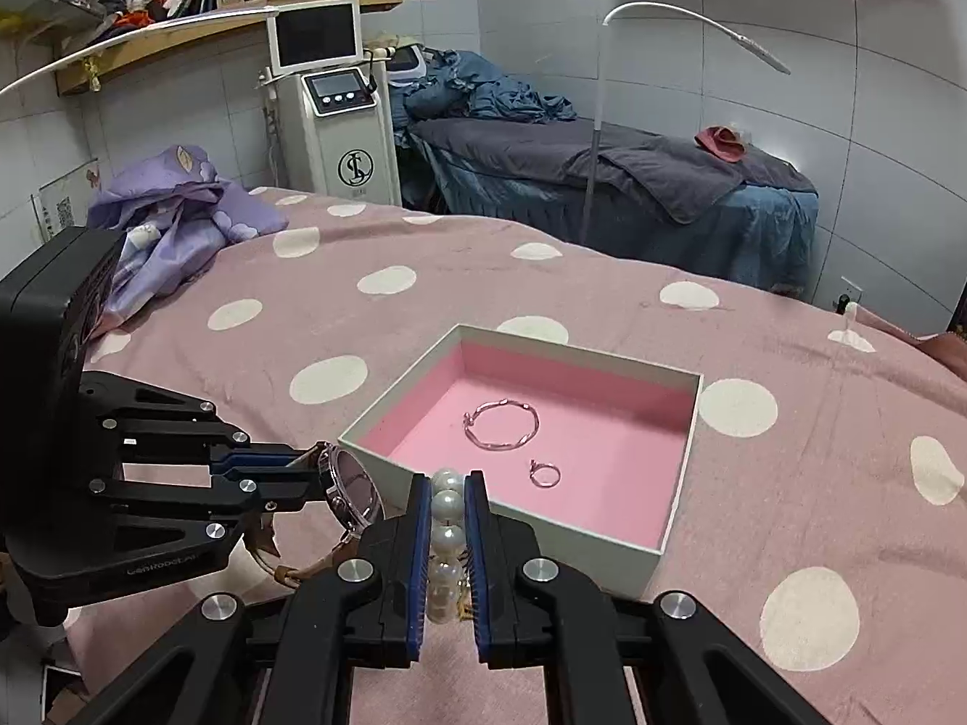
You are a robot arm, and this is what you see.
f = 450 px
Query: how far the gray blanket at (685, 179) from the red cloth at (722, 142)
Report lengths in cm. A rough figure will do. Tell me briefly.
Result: It comes to 16 cm.
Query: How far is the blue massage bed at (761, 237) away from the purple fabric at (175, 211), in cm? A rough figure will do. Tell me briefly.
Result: Close to 108 cm.
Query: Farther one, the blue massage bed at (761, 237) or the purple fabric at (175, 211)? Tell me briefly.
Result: The blue massage bed is farther.
